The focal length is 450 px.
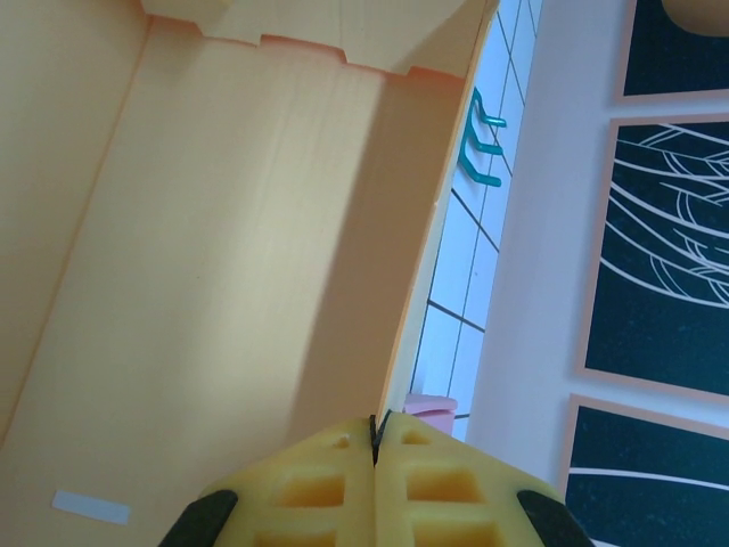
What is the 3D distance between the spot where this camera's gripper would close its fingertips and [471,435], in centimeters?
49.9

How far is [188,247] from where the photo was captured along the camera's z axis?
0.406 feet

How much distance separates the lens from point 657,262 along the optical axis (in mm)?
508

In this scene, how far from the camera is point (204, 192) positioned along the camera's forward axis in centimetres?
12.5

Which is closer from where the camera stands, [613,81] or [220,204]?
[220,204]

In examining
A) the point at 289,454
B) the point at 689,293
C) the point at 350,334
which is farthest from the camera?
the point at 689,293

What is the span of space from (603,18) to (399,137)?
0.651 meters

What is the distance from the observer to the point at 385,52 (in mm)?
119

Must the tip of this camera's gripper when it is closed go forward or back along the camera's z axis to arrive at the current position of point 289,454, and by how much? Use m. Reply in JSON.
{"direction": "back", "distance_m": 0.019}

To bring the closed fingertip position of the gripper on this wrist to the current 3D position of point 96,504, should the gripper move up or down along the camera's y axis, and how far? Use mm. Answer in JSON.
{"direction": "down", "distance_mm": 30}

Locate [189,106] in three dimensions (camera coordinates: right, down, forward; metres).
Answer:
(-0.050, -0.049, 0.128)

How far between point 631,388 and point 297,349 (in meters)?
0.496

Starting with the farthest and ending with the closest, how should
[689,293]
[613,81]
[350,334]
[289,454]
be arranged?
[613,81], [689,293], [350,334], [289,454]

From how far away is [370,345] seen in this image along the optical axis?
118 mm

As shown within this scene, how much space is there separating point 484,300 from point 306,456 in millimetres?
473

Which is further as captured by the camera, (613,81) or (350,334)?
(613,81)

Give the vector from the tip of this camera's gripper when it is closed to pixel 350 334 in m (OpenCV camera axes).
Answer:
(-0.006, -0.019, 0.027)

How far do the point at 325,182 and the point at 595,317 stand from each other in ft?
1.622

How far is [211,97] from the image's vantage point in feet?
0.419

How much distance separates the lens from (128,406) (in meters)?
0.123

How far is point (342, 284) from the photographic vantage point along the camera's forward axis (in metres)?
0.121

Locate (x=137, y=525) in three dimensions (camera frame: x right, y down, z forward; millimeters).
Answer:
(-65, 70, 127)

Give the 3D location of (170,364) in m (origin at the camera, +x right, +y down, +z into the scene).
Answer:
(-0.053, 0.023, 0.122)

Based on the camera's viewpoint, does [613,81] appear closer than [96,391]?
No

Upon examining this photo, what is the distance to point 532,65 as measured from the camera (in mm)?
607

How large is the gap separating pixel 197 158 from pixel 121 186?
2.3 cm

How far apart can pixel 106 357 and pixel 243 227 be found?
2.06 inches
